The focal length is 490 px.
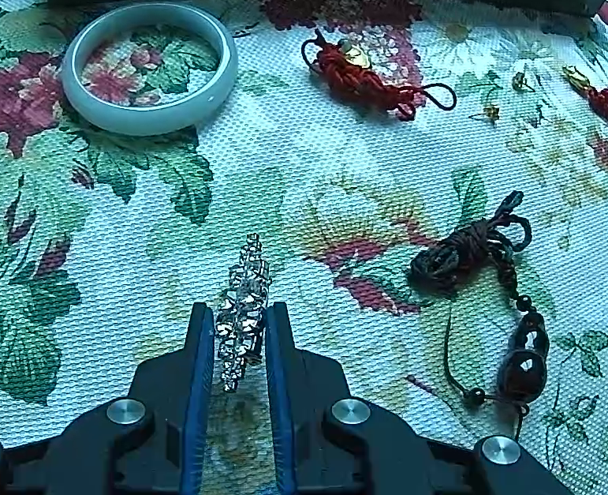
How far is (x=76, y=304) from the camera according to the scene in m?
0.14

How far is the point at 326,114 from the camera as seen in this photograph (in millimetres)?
182

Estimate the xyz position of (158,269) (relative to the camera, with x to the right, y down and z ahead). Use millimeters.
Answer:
(-45, 7, 146)

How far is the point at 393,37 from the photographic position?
20.9 centimetres

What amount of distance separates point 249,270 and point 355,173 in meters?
0.06

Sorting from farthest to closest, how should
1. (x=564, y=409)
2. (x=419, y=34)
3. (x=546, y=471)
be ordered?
(x=419, y=34)
(x=564, y=409)
(x=546, y=471)

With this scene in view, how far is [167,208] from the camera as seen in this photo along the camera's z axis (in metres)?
0.15

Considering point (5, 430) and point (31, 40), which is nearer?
point (5, 430)

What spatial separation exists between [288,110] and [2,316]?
0.13 metres

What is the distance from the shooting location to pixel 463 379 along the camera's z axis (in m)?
0.15

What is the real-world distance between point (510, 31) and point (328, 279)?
0.18 m

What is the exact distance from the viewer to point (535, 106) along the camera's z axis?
208mm

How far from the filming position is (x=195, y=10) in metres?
0.18

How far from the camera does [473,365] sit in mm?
151

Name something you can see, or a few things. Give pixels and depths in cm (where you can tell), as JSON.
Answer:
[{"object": "red knot charm", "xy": [359, 72], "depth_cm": 18.0}, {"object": "dark cord necklace", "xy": [469, 247]}, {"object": "silver rhinestone hair clip", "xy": [244, 301], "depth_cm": 13.1}, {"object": "pale jade bangle", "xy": [150, 68]}]

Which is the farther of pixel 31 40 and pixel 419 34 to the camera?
pixel 419 34

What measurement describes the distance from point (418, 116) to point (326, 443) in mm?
149

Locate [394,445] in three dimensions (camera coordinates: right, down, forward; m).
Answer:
(0.015, 0.031, 0.071)
